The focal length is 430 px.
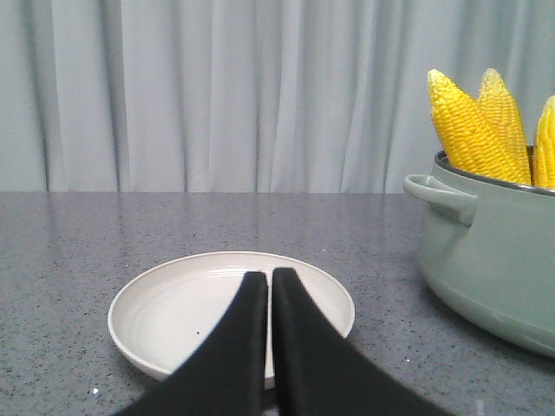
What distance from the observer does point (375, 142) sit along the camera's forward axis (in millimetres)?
789

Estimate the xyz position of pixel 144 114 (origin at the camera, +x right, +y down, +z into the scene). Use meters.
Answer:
(-0.215, -0.127, 0.742)

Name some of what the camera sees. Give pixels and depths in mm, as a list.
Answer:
- white plate (173, 304): 378 mm

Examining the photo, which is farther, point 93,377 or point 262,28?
point 262,28

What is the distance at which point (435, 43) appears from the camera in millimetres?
736

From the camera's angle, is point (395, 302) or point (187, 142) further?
point (187, 142)

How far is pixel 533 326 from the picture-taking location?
11.96 inches

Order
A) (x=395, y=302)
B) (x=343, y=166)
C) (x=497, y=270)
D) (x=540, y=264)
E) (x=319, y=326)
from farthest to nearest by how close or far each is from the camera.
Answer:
(x=343, y=166) > (x=395, y=302) > (x=497, y=270) > (x=540, y=264) > (x=319, y=326)

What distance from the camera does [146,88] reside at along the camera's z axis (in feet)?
2.392

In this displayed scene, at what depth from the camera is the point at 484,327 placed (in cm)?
34.2

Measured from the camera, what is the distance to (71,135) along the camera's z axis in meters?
0.742

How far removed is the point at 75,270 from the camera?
0.462 meters

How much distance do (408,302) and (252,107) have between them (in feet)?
1.497

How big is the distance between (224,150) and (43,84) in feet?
1.069

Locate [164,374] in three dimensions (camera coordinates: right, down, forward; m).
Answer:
(-0.066, 0.117, 0.270)

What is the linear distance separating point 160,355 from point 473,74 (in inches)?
28.32

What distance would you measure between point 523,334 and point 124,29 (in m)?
0.673

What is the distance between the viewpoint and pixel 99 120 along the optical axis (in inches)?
29.15
